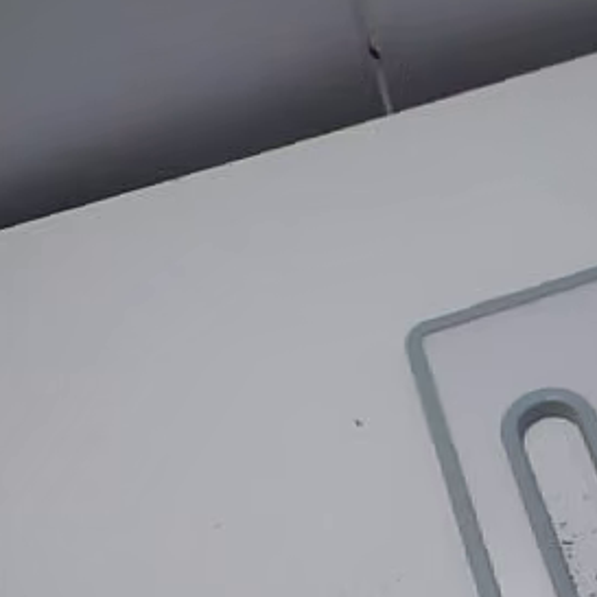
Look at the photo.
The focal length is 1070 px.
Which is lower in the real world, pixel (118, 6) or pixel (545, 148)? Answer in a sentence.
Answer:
The one that's lower is pixel (545, 148).
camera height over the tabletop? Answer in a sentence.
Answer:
The lens's height over the tabletop is 37.6 cm.
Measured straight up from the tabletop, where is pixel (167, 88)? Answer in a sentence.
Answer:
Measured up from the tabletop, pixel (167, 88) is at 2.8 cm.
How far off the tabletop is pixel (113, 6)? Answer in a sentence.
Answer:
Pixel (113, 6) is 7.9 cm above the tabletop.
